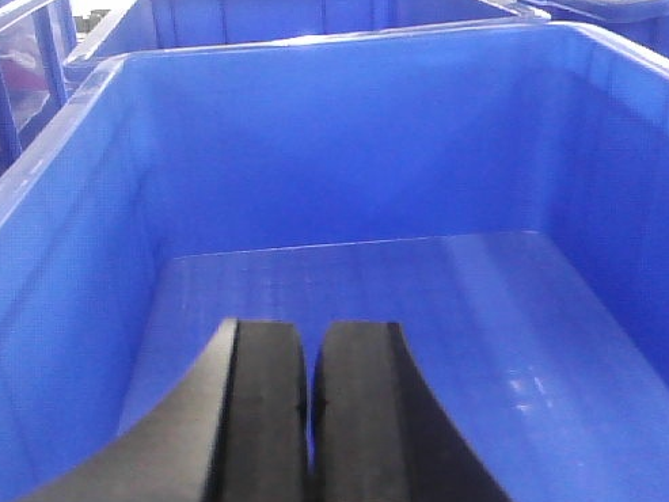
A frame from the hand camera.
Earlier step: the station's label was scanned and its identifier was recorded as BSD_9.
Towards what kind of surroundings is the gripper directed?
The inside of a blue container
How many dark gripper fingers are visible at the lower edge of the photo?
Two fingers
From the camera, how far is point 437,303? A rough figure will do. Say it as you would aloud.
four hundred fifty-five millimetres
Tell me which of point 135,196 and point 97,137 sits nearer to the lens.
point 97,137
Please tell me the depth of the blue bin located at 73,191 as seen from the camera. A rough figure will do. Say it as you would aloud.
three hundred ten millimetres
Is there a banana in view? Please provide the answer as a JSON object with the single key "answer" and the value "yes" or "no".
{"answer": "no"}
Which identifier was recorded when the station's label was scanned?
BSD_9
